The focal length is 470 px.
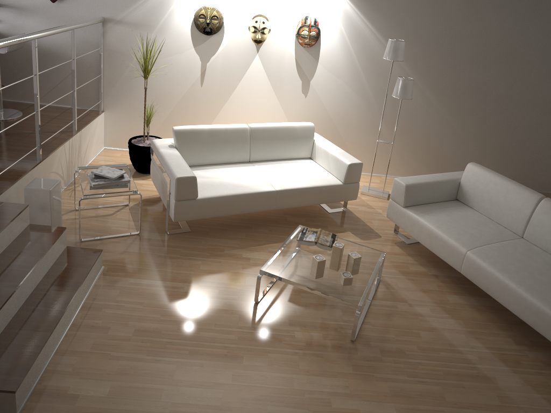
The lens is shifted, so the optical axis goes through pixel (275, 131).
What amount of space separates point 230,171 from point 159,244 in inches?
36.0

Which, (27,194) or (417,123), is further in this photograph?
(417,123)

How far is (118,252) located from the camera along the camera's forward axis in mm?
3568

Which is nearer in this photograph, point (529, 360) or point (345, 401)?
point (345, 401)

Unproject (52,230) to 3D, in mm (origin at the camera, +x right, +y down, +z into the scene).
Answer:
(-1517, 679, 3206)

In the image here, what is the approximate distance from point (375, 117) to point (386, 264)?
2059 millimetres

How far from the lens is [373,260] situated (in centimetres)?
340

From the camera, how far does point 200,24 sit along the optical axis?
5060 mm

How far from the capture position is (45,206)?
11.2ft

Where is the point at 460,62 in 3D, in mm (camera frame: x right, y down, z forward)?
(2065, -766, 5265)

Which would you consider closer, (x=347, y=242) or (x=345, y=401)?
(x=345, y=401)

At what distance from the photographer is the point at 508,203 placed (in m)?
3.81

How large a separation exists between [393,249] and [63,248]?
2.63 m

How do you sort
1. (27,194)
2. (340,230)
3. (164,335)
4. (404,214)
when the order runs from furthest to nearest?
1. (340,230)
2. (404,214)
3. (27,194)
4. (164,335)

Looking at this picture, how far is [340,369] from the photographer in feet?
8.92

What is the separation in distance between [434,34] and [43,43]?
4.28m

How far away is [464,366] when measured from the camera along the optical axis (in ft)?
9.37

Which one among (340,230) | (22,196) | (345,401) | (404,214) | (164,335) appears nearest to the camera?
(345,401)

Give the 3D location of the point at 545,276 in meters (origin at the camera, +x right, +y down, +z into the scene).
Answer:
(1.83, 0.98, 3.18)

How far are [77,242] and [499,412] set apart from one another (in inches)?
119

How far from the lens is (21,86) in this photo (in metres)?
5.29

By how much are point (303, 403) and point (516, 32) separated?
4447mm

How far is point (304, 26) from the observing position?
16.6ft
